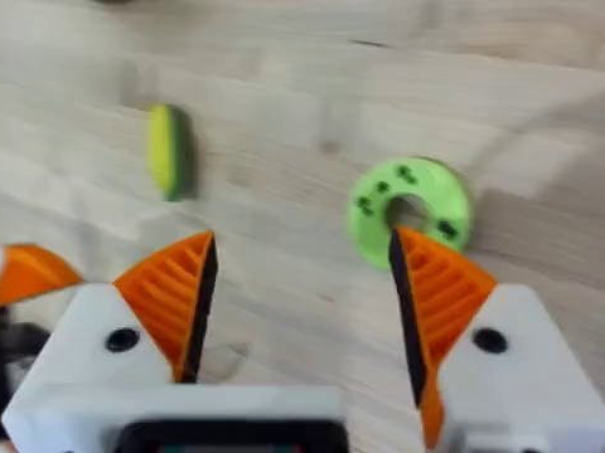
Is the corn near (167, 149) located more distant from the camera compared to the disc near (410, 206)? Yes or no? Yes
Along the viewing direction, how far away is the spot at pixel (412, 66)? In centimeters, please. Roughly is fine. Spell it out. Thirty-five centimetres
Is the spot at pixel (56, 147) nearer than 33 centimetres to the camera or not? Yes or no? No
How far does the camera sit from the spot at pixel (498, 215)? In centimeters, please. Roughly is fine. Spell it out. Thirty-three centimetres
